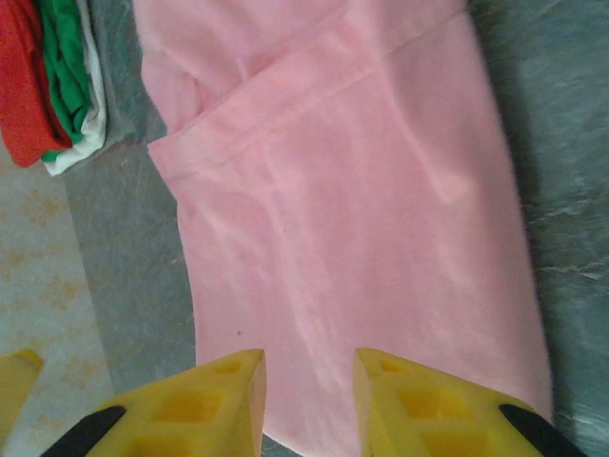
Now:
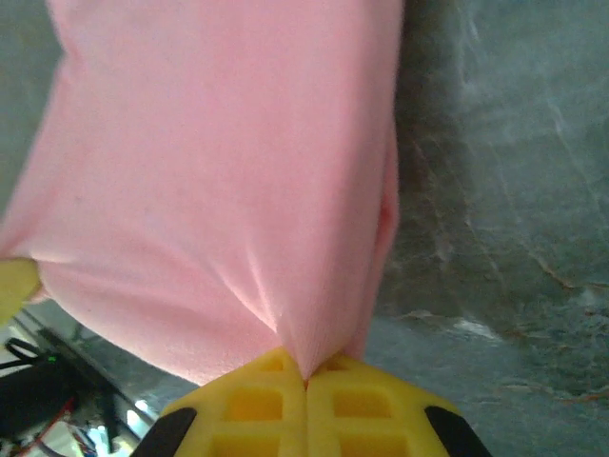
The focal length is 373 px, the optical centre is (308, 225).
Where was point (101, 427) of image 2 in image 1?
out of view
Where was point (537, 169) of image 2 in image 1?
out of view
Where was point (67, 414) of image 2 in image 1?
out of view
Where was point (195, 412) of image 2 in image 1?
on the gripper
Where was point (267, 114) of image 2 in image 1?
out of view
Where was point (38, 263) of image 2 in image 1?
out of view
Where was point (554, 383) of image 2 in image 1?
out of view
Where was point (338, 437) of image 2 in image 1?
on the gripper
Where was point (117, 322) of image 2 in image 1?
out of view
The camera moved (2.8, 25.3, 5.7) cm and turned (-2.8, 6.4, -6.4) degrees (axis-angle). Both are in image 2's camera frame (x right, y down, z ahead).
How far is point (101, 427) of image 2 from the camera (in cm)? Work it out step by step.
Match in image 1: out of view, so can't triangulate
Estimated depth ≈ 33.3 cm
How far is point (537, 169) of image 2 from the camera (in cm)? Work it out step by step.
Match in image 1: out of view, so can't triangulate
Estimated depth ≈ 8.9 cm
